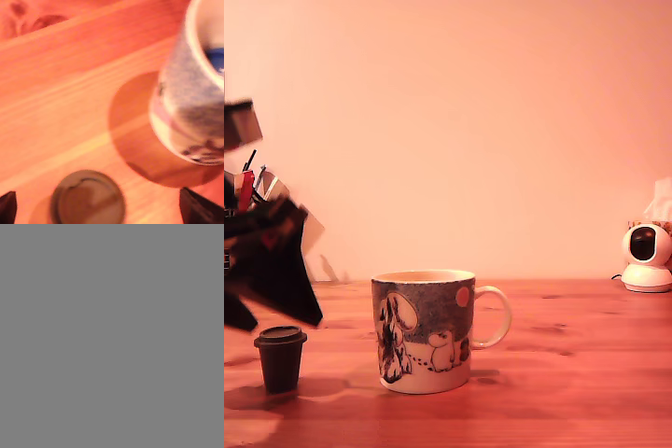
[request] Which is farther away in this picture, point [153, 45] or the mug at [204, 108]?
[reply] Point [153, 45]
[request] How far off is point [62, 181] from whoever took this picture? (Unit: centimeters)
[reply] Roughly 17.7 cm
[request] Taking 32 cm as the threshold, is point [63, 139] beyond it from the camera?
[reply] No
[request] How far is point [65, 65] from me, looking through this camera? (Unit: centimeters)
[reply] Roughly 21.7 cm
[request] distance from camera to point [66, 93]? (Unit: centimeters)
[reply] Roughly 20.7 cm
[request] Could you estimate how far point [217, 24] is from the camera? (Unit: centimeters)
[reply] Roughly 18.7 cm
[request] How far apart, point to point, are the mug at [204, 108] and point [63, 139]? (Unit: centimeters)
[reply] Roughly 8.8 cm
